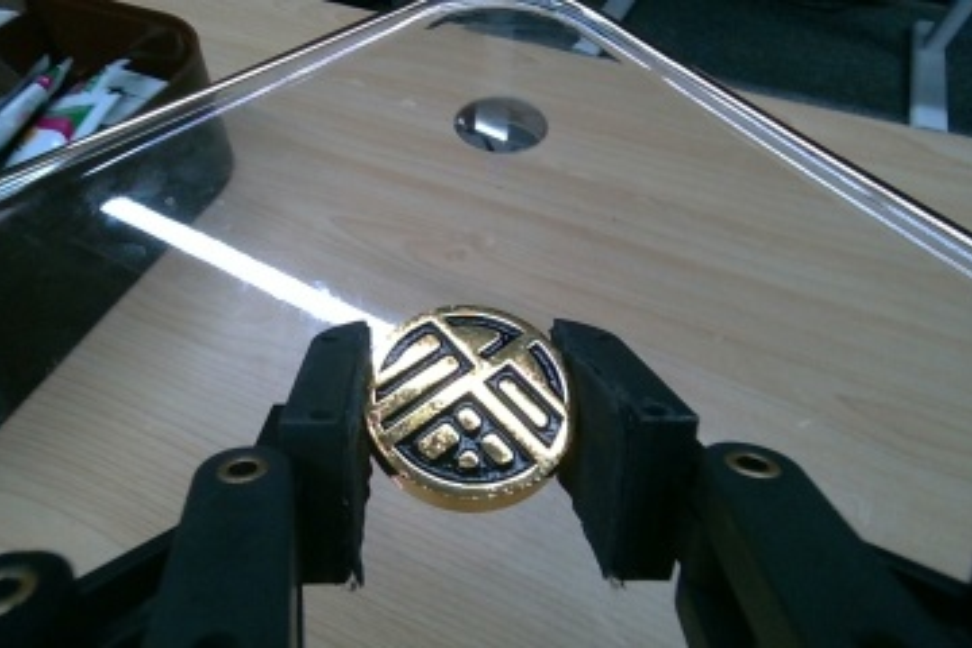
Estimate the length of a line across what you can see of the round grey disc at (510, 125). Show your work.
Physical size ≈ 5.0 cm
Edge pixels: (454, 125), (546, 125)
Size in pixels = 546 − 454 = 92 px
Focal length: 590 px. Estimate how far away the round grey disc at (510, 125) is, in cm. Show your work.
Distance from the camera = focal length × physical size / size in pixels = 590 × 5.0 / 92 = 32.1 cm
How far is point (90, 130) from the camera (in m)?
0.24
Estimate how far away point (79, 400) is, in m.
0.22
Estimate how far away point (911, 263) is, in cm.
25.5
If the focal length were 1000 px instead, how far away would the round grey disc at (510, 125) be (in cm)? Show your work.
Distance from the camera = focal length × physical size / size in pixels = 1000 × 5.0 / 92 = 54.3 cm
